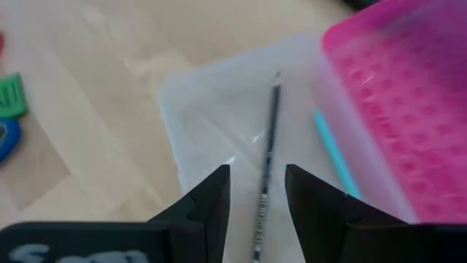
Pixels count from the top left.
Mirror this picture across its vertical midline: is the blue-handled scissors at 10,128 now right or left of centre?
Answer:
Right.
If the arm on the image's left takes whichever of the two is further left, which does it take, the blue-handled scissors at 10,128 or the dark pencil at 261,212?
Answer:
The blue-handled scissors.
